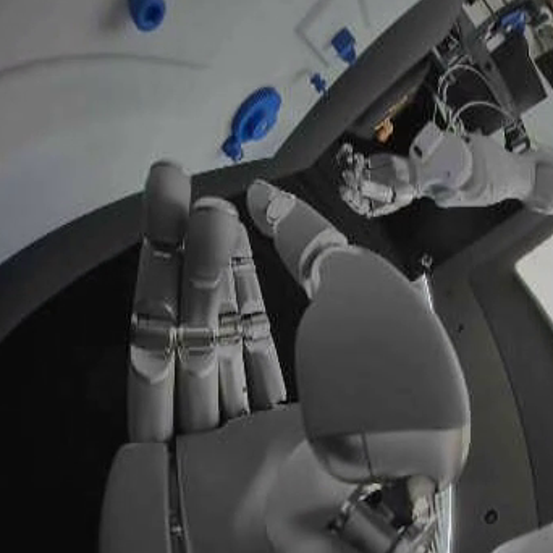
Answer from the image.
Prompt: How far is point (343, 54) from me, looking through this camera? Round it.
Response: ~17 centimetres.

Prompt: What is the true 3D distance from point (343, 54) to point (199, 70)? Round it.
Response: ~15 centimetres.

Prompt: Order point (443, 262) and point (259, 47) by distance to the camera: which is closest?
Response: Point (259, 47).

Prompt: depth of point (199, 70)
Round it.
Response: ~12 centimetres.

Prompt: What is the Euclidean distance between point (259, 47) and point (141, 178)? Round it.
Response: ~13 centimetres.

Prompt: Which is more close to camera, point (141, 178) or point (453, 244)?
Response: Point (141, 178).

